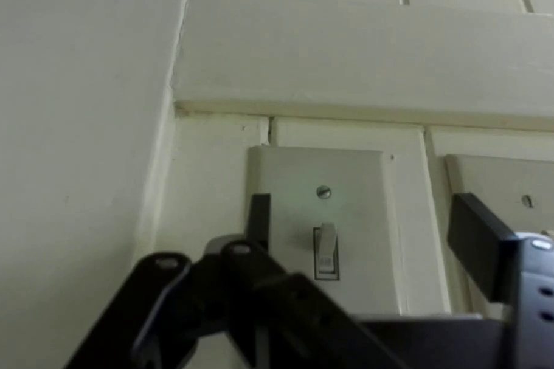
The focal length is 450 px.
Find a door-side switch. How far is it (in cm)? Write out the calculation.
Pixel: (326, 247)
Endpoints: (324, 223), (326, 281)
Size in the image = √((326 - 324)² + (281 - 223)²) = 58 px
Actual size ≈ 2.5 cm
Depth = focal length × actual size / size in the image = 450 × 2.5 / 58 = 19.4 cm
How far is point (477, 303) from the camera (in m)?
0.19
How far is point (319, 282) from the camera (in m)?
0.19
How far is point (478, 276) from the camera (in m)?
0.14
